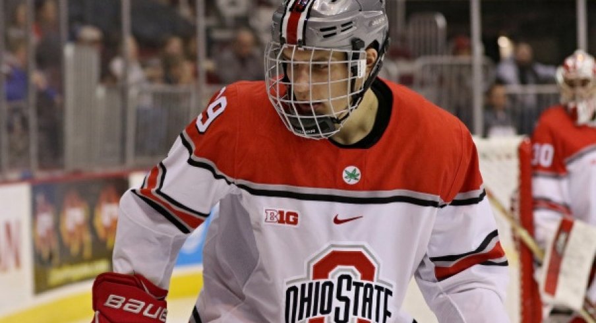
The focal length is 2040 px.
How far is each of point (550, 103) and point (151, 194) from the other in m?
12.9

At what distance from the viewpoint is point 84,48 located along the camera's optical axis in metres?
12.0

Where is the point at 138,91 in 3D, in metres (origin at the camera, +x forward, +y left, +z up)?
(13.40, 1.05, 0.46)

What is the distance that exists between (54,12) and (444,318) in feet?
23.9

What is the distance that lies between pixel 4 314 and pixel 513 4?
1017 centimetres

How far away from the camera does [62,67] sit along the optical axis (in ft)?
38.0

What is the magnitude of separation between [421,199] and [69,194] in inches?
284

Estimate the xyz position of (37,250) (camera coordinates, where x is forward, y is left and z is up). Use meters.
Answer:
(10.38, 1.32, -0.45)

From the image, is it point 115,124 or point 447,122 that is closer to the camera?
point 447,122

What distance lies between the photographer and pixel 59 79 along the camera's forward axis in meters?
11.4

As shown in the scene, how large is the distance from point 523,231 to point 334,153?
5.30 metres

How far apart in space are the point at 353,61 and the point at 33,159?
697cm

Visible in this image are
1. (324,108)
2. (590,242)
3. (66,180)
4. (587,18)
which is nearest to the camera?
(324,108)

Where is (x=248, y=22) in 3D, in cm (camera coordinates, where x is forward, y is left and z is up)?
(1810, 44, 124)

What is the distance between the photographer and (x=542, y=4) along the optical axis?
18.8 metres

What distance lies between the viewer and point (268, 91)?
12.9 ft

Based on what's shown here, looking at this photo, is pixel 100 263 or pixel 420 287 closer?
pixel 420 287

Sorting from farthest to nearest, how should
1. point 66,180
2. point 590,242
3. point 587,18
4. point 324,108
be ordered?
point 587,18 → point 66,180 → point 590,242 → point 324,108

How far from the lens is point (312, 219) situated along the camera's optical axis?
13.2 feet

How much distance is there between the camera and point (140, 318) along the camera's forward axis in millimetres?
4060

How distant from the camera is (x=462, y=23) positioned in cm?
1858

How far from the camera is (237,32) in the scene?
16.0 meters

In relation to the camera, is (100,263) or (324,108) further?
(100,263)
